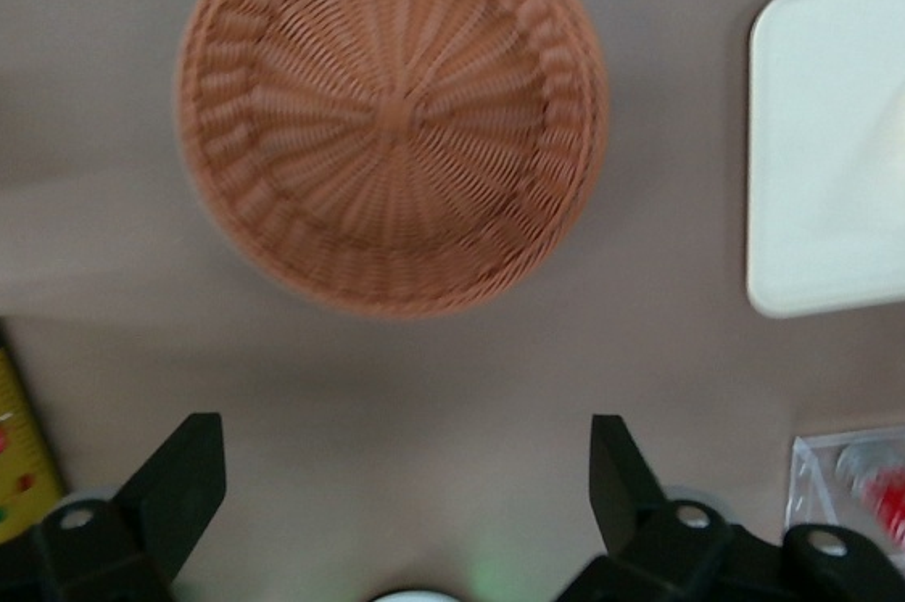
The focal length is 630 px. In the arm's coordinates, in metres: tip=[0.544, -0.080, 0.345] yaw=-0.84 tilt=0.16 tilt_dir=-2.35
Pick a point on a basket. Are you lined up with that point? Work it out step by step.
Basket: at (395, 102)
Going straight down, the gripper lands at: (435, 154)
Offset right in the image ≈ -0.028 m
Offset up in the image ≈ 0.040 m
Image right, in the arm's axes = (cos(yaw), sin(yaw)) = (cos(-0.84), sin(-0.84)) = (0.667, -0.745)
Image up, in the arm's axes = (-sin(yaw), cos(yaw)) = (0.745, 0.667)
Move = offset right · image right + offset up · image up = -0.028 · (0.667, -0.745) + 0.040 · (0.745, 0.667) = (0.011, 0.048) m
New position = tip + move = (0.544, -0.080) + (0.011, 0.048) = (0.555, -0.032) m
Length of the move = √(0.011² + 0.048²) = 0.049 m
Lined up (within 0.02 m)? 0.049 ≥ 0.02, so no
